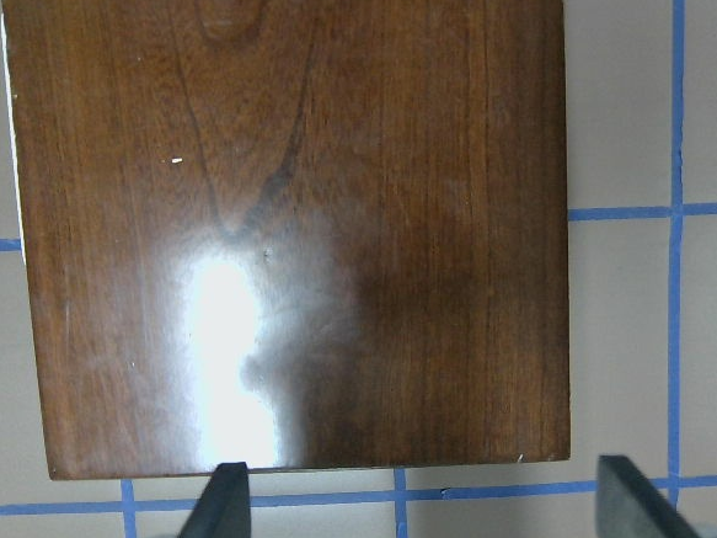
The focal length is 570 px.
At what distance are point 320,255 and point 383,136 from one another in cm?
6.4

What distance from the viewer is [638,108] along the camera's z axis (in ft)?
1.53

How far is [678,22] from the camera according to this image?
0.46 m

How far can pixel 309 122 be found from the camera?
0.27 meters

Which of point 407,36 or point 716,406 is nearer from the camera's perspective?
point 407,36

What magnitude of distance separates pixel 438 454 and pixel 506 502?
0.27m

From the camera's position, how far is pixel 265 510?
0.51 meters

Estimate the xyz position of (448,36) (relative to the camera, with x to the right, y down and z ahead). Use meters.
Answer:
(0.041, -0.107, 0.262)

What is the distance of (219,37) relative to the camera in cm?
26.4

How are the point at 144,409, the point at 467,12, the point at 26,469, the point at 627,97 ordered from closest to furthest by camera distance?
the point at 467,12 < the point at 144,409 < the point at 627,97 < the point at 26,469

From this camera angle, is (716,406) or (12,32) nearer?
(12,32)

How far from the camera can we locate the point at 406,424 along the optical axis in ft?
0.92

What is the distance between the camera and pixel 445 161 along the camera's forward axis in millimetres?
267

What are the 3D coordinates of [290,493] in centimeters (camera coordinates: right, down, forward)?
(-6.0, 19.8, 50.8)

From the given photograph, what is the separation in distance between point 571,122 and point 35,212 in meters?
0.40

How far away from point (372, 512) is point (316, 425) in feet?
0.88

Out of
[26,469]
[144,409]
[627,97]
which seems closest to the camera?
[144,409]

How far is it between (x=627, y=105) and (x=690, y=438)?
0.969ft

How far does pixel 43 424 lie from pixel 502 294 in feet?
0.77

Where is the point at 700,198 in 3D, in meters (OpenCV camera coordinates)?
(0.289, -0.059, 0.473)

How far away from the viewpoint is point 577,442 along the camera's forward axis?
49.7 centimetres

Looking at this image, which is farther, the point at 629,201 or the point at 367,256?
the point at 629,201

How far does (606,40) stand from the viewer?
0.46 meters
